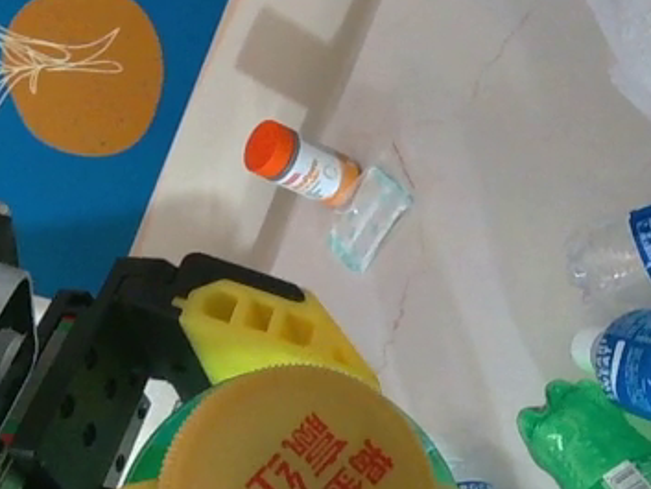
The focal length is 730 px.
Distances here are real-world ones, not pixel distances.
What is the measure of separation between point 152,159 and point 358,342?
29.0 centimetres

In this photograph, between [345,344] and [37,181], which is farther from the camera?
[37,181]

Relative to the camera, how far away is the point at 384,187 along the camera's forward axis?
67.6 cm

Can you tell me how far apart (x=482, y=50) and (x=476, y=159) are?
0.107 meters

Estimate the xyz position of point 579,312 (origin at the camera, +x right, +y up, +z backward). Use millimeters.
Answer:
(174, -47, -506)

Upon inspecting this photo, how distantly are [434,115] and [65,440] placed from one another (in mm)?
538

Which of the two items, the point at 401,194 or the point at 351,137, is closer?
the point at 401,194

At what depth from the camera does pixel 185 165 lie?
0.774m

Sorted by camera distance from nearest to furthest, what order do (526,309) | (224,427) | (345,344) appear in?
(224,427), (345,344), (526,309)

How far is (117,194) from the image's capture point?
734mm

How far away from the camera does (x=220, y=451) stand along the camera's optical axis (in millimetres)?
73

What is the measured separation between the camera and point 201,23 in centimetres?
74.8

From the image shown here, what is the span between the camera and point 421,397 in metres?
0.582

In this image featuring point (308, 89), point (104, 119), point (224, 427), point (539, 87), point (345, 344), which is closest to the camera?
point (224, 427)

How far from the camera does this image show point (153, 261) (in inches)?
8.71

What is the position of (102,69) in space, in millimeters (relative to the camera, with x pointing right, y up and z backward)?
(-216, 170, -696)

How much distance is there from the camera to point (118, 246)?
2.454 ft

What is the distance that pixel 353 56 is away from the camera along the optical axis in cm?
81.9

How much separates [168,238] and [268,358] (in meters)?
0.594

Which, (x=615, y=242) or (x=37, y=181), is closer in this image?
(x=615, y=242)

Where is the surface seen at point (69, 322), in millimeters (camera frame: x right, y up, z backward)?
(-75, -23, -207)

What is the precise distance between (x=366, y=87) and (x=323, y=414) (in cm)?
70.4

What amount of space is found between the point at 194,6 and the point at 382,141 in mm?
238
